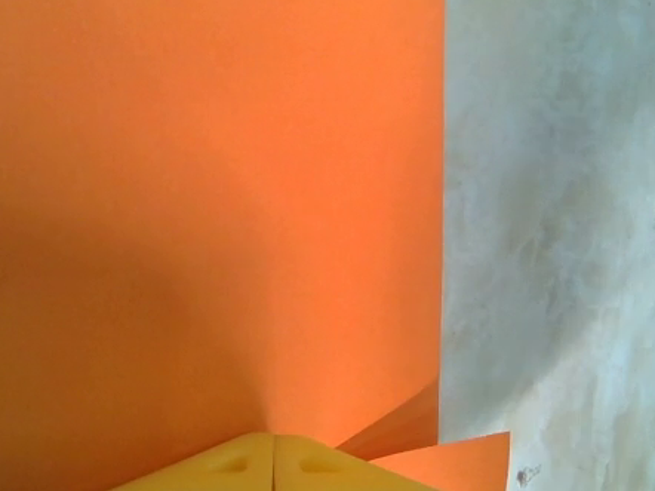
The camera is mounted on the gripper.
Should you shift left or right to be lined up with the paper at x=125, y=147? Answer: Should be left.
